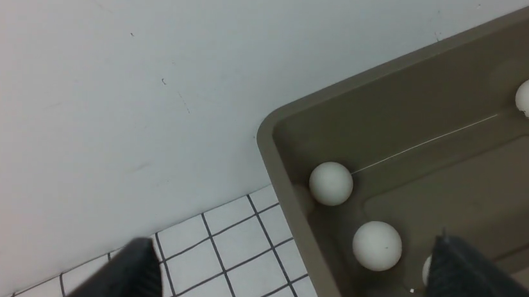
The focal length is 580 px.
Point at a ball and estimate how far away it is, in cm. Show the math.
Position in the image: (376, 240)
Edges: (377, 221), (377, 271)
Size in the image = 271 − 221 = 50 px
Physical size ≈ 3.9 cm
Distance = focal length × physical size / size in the image = 580 × 3.9 / 50 = 45.2 cm
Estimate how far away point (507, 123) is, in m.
0.544
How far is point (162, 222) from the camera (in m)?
0.550
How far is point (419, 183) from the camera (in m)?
0.520
